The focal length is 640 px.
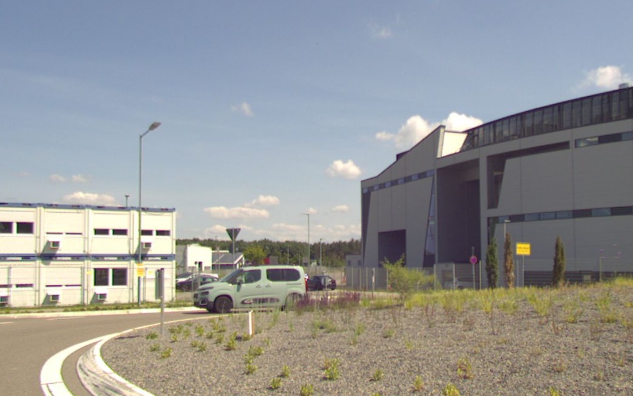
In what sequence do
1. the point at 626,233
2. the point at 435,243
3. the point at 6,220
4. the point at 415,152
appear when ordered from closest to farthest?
1. the point at 6,220
2. the point at 626,233
3. the point at 435,243
4. the point at 415,152

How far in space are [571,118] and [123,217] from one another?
44258mm

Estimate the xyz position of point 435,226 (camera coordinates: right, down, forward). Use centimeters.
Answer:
(1366, 321, 7251)

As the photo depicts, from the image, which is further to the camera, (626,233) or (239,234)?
(626,233)

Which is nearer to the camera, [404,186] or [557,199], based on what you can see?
[557,199]

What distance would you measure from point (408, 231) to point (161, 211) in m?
45.9

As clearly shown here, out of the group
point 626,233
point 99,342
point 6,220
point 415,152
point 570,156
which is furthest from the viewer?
point 415,152

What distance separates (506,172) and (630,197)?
12.5m

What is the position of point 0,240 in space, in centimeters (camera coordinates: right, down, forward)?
(-1658, 219, 3390)

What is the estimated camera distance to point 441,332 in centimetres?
795

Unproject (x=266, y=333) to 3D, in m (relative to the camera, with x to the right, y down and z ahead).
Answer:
(-0.77, 2.06, 9.91)

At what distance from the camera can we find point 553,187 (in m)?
57.7

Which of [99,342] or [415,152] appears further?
[415,152]

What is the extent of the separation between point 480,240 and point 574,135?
2066 cm

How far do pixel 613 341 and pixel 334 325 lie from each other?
415cm

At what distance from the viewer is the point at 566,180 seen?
56.8 metres

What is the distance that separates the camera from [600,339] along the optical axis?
21.8 ft

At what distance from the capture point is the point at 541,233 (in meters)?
58.4

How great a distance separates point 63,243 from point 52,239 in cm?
56

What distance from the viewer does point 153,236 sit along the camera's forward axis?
1476 inches

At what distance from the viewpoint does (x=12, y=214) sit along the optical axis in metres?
34.3

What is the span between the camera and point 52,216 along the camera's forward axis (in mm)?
35146

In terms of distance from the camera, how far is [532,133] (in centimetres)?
6559
